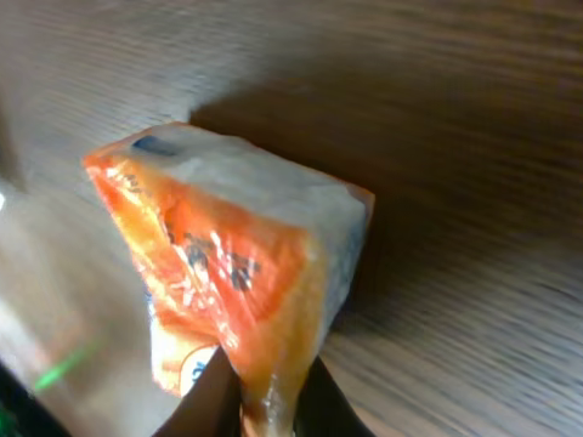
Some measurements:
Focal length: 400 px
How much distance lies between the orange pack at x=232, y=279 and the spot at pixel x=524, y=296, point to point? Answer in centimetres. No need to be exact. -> I'd say 5 centimetres.
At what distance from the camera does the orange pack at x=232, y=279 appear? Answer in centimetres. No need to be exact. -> I'd say 6 centimetres.
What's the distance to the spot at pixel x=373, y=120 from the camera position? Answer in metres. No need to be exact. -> Close to 0.07 metres.
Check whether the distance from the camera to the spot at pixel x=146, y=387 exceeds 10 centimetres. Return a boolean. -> True
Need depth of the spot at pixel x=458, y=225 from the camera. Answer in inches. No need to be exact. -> I'd estimate 3 inches.
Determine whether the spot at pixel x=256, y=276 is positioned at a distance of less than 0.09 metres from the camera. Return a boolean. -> True
